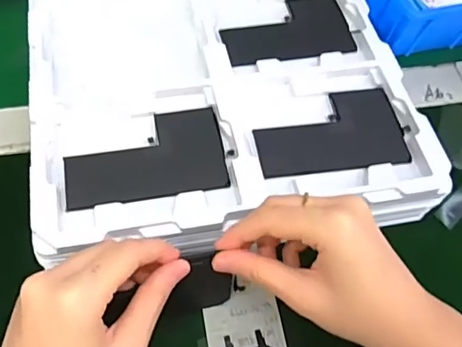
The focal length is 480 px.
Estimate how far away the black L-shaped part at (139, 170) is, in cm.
32.4
